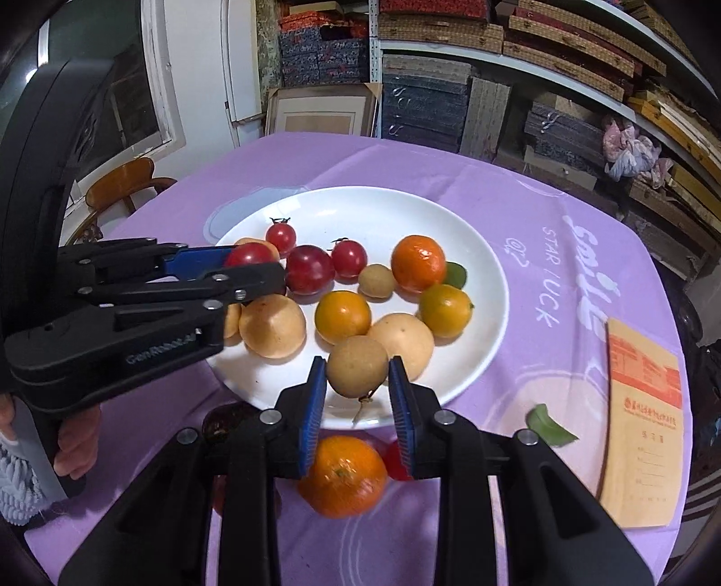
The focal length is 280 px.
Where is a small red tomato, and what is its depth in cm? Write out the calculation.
Pixel: (349, 255)
Opposite edges: (349, 240), (349, 278)
Apparent size = 278 - 240 = 38 px
Actual size ≈ 3.3 cm
Distance = focal length × actual size / apparent size = 280 × 3.3 / 38 = 24.3 cm
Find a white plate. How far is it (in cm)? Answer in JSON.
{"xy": [374, 216], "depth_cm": 29.6}
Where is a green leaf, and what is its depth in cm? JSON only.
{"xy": [557, 436], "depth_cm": 14.2}
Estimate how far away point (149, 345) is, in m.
0.063
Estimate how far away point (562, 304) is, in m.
0.229
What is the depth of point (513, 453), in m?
0.062
